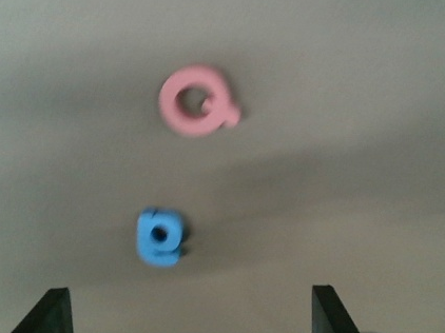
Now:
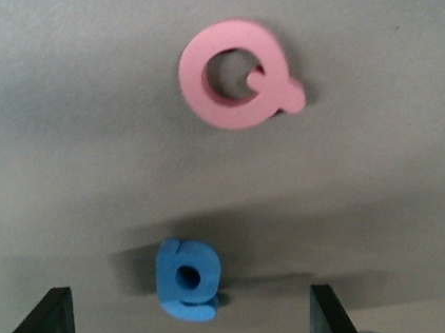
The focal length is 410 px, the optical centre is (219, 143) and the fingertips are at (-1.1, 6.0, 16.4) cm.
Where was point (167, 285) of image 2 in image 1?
[143, 240]
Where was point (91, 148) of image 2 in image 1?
[87, 142]
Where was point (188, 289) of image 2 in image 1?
[159, 243]
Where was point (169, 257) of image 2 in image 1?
[146, 221]
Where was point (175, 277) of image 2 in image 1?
[149, 235]
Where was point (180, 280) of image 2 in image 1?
[154, 237]
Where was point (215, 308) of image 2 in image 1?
[179, 255]
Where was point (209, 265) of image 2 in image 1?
[175, 225]
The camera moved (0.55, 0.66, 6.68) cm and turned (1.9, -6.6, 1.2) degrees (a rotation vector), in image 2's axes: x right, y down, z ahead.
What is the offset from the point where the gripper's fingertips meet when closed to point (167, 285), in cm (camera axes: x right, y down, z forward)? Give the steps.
Match in image 1: (143, 240)
Lens distortion: small
With the camera's turn undone = (143, 240) rotated by (-1.9, 6.6, -1.2) degrees = (193, 254)
Disparity in y = 254 − 285 = -31 px
Pixels from centre = 254 − 143 = 111 px
Depth = (focal length × move down − pixels from centre × move ahead) / disparity = (410 × 0.66 − 111 × 6.68) / (-31) = (270.6 − 741.48) / (-31) = -470.88 / (-31) = 15.2 cm
Right of the camera = (x − centre x) × depth / focal length = (167 − 219) × 15.2 / 410 = -1.9 cm
Down from the camera = (y − centre y) × depth / focal length = (285 − 143) × 15.2 / 410 = 5.3 cm
Offset = (right, down, depth) − fingertips = (-1.9, 5.3, 15.2) − (-1.1, 6.0, 16.4) = (-0.8, -0.7, -1.2) cm
Is that point where the fingertips would close? yes
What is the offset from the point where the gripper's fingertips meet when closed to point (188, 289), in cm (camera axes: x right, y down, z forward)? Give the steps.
Match in image 1: (159, 243)
Lens distortion: small
With the camera's turn undone = (159, 243) rotated by (-1.9, 6.6, -1.2) degrees = (209, 257)
Disparity in y = 257 − 289 = -32 px
Pixels from centre = 257 − 143 = 114 px
Depth = (focal length × move down − pixels from centre × move ahead) / disparity = (410 × 0.66 − 114 × 6.68) / (-32) = (270.6 − 761.52) / (-32) = -490.92 / (-32) = 15.3 cm
Right of the camera = (x − centre x) × depth / focal length = (188 − 219) × 15.3 / 410 = -1.2 cm
Down from the camera = (y − centre y) × depth / focal length = (289 − 143) × 15.3 / 410 = 5.4 cm
Offset = (right, down, depth) − fingertips = (-1.2, 5.4, 15.3) − (-1.1, 6.0, 16.4) = (-0.1, -0.6, -1.1) cm
Is that point where the fingertips would close? yes
